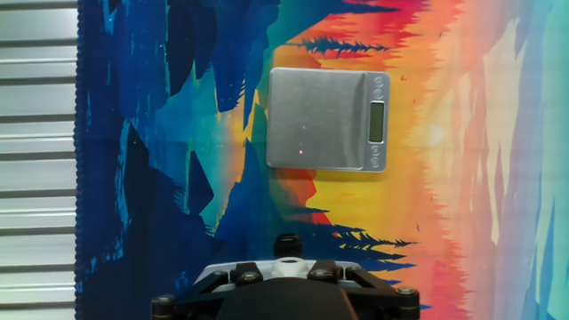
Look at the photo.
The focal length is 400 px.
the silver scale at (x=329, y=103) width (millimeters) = 115
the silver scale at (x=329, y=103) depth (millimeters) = 385
